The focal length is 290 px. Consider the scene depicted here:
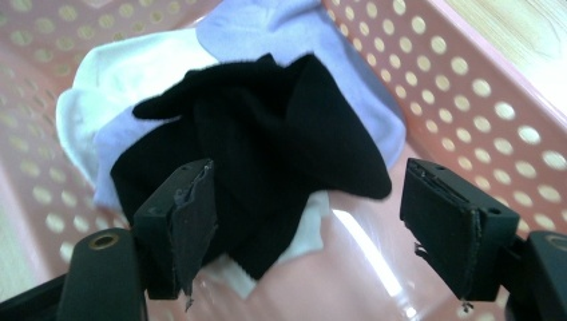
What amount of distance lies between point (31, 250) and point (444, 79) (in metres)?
0.204

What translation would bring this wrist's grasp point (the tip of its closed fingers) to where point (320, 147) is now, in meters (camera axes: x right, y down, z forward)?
(0.010, -0.013, 0.033)

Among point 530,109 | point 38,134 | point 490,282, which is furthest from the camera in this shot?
point 38,134

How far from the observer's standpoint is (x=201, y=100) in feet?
0.516

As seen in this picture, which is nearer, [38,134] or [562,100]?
[38,134]

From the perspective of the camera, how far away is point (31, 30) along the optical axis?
170 mm

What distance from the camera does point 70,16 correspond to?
0.580 ft

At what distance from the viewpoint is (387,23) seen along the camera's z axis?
0.168 m

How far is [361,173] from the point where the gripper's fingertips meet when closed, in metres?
0.051

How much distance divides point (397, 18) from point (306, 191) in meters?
0.111

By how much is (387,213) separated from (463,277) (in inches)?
4.82

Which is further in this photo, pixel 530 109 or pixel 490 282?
pixel 530 109

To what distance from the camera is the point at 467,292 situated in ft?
0.232

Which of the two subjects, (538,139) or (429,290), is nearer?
(538,139)

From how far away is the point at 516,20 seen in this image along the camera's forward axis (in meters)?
0.231

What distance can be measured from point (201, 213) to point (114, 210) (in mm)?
119

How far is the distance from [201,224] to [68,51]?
0.183 meters

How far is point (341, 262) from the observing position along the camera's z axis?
18.3cm

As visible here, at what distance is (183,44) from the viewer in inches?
8.75

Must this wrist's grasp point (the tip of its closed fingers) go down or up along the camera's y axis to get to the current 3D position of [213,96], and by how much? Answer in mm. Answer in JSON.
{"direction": "up", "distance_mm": 41}

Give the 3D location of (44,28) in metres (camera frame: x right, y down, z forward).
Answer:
(-0.143, -0.079, 0.174)

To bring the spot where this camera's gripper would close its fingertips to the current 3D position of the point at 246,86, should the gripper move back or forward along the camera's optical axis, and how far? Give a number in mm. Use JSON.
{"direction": "forward", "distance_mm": 42}

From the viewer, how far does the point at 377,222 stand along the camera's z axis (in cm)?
18.9

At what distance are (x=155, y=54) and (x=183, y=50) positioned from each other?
0.069ft

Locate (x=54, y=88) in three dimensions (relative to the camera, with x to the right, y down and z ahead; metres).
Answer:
(-0.158, -0.049, 0.199)

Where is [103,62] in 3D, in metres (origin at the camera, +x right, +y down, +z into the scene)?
(-0.128, -0.070, 0.205)

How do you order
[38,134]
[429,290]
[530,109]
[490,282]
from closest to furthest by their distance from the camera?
[490,282] < [530,109] < [38,134] < [429,290]
